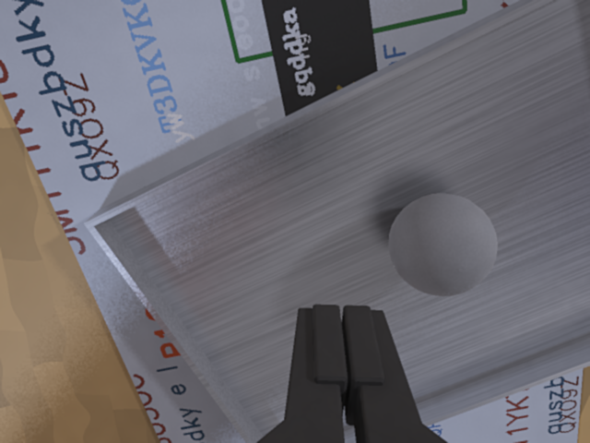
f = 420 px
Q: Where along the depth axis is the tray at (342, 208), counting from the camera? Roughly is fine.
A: 176 mm
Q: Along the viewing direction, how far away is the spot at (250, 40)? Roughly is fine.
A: 153 mm
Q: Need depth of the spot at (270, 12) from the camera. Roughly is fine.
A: 150 mm
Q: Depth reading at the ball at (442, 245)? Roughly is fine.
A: 143 mm
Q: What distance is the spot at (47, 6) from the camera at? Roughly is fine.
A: 146 mm
